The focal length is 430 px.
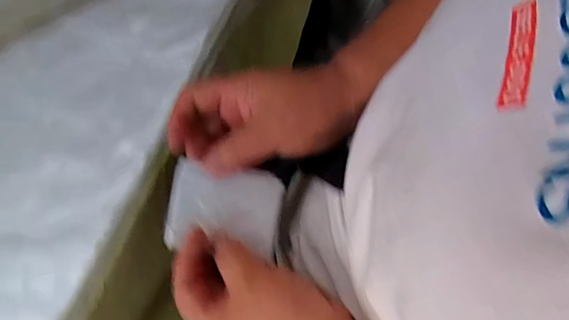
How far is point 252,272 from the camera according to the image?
0.27 m

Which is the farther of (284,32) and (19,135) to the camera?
(284,32)

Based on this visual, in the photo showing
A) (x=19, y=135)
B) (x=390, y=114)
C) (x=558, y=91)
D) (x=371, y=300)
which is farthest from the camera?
(x=19, y=135)

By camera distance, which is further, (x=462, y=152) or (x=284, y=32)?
(x=284, y=32)

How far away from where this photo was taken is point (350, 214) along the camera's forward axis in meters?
0.28

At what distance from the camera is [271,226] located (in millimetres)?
327

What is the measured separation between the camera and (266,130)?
0.30 metres

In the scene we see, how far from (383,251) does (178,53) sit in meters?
0.27

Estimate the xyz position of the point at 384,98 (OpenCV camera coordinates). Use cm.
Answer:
(6.5, -4.1, 28.1)

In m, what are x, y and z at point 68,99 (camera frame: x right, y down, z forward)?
(-0.184, -0.051, 0.364)

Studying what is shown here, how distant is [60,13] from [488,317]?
419 mm

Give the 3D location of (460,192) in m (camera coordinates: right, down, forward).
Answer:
(0.076, 0.014, 0.184)

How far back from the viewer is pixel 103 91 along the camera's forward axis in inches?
14.38

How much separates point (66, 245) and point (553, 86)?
0.32 m

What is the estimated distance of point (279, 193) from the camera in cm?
33.2

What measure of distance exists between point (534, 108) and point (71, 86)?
34.5cm

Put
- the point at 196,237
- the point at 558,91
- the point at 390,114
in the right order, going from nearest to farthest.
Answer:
the point at 558,91 → the point at 390,114 → the point at 196,237

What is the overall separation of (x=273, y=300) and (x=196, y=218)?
8.5 cm

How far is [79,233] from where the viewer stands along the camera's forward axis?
319 millimetres

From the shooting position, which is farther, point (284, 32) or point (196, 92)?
point (284, 32)

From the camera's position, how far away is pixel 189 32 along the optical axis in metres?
0.40

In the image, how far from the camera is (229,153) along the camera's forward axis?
12.08 inches

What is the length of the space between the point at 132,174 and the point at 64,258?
7.9 centimetres
